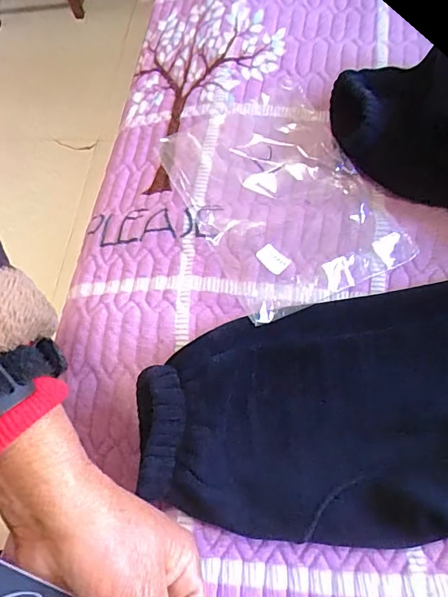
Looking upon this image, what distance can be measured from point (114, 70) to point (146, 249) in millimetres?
1094

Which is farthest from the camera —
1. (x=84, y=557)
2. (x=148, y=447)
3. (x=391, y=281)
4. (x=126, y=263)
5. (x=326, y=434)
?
(x=126, y=263)

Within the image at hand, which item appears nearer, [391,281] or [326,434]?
[326,434]

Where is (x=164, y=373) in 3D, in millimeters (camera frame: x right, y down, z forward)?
(-48, 60, 370)

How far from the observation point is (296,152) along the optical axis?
0.483m

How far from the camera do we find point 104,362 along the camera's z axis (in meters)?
0.440

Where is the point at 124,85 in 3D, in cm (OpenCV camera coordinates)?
(-29.3, -62.9, 136.7)

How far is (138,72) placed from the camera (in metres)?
0.632

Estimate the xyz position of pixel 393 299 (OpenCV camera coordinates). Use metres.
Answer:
(0.160, 0.001, 0.436)

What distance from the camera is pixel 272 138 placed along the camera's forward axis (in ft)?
1.618

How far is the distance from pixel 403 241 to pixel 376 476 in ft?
0.689

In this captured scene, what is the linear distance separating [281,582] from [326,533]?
0.179ft

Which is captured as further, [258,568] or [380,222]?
[380,222]

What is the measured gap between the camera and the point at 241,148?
50.0 centimetres

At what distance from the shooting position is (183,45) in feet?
1.998

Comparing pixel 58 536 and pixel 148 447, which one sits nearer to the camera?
pixel 58 536

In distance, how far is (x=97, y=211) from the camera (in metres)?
0.564

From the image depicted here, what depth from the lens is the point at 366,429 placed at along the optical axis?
1.297ft

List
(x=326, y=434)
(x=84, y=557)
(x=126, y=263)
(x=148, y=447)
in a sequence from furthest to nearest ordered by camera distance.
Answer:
(x=126, y=263), (x=326, y=434), (x=148, y=447), (x=84, y=557)

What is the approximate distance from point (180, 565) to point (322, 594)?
0.570 feet

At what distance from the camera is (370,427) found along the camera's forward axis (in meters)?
0.396

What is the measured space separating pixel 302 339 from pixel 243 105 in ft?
0.958

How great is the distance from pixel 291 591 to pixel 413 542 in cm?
10.1
